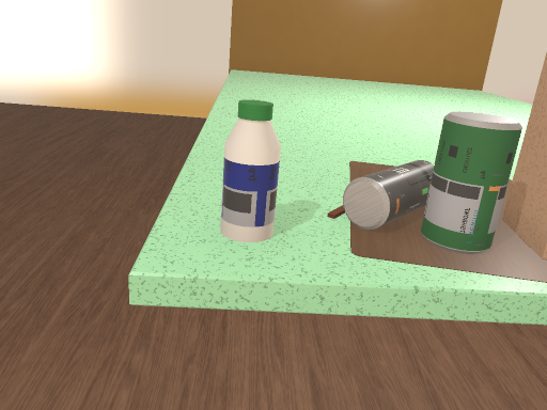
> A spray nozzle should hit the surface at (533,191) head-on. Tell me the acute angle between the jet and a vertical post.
90°
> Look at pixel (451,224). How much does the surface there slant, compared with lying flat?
90°
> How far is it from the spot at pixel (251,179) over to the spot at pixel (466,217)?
19.5 centimeters
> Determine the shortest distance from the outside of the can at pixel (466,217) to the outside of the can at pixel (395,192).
1.7 centimeters
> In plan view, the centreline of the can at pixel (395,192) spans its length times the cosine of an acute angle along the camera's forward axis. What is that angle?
40°
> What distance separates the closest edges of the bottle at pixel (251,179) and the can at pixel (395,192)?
7.8 centimeters
